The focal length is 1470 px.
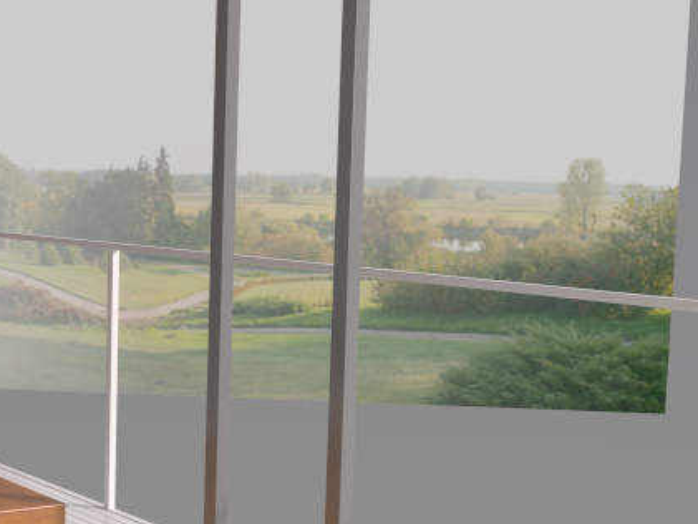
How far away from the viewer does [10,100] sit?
24.0 m

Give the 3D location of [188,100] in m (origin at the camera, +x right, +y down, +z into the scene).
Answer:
(-2.63, -2.64, 24.04)

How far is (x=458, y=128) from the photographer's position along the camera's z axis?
2410 cm

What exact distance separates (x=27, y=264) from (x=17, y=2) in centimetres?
430

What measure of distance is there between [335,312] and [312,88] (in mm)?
21021

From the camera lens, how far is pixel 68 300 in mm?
24218

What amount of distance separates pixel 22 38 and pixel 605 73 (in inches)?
370

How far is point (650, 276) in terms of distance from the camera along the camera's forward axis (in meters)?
24.3

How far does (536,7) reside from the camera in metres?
24.0

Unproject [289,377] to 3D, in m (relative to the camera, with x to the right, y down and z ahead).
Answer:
(-0.99, 1.91, 24.31)

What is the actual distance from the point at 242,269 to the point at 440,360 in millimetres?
3548

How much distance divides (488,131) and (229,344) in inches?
821

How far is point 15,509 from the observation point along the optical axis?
331 centimetres

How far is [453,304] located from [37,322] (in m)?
6.89

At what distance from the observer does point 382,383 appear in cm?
2432

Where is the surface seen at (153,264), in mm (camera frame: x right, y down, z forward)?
(-3233, 36, 24191)

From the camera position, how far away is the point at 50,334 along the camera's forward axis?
24.2m

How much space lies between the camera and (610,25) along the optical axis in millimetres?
24023
